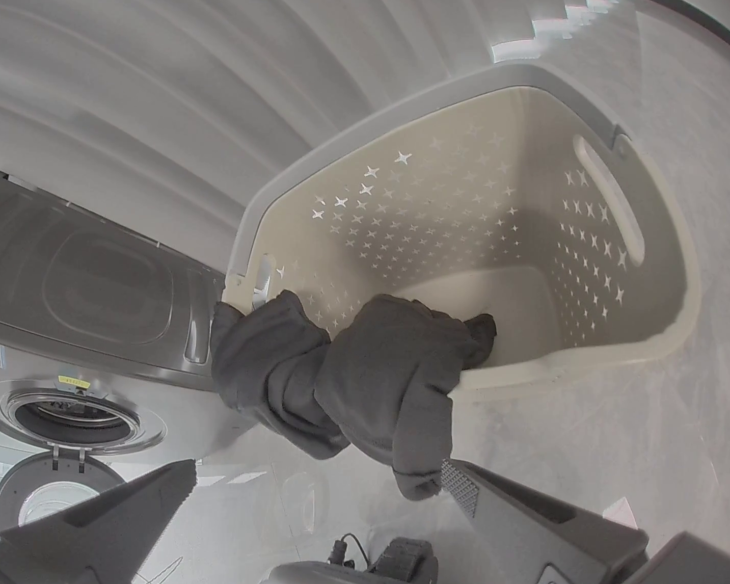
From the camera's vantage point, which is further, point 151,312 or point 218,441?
point 218,441

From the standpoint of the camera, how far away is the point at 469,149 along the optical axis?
272 millimetres

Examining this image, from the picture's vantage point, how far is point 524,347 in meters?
0.409

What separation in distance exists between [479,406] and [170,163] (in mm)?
799

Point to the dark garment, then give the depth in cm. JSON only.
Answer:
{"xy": [349, 375], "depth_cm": 17.1}

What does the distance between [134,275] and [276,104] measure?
48.7cm

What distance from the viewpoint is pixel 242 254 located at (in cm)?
31.3

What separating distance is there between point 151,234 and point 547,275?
0.845 metres

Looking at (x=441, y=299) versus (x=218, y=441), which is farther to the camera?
(x=218, y=441)

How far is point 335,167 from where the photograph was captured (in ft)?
0.994

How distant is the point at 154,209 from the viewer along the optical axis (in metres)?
0.530

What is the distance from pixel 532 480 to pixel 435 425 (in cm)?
34.5

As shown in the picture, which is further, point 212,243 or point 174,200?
point 212,243

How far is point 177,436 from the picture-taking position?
1.668ft

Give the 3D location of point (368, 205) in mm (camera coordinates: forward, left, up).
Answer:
(361, -7, 119)

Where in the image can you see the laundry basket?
(482, 101)

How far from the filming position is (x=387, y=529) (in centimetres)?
37.5

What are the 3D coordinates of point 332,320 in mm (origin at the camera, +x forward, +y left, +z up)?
(434, 53, -47)

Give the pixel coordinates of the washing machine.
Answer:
(63, 293)

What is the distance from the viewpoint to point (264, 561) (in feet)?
1.442
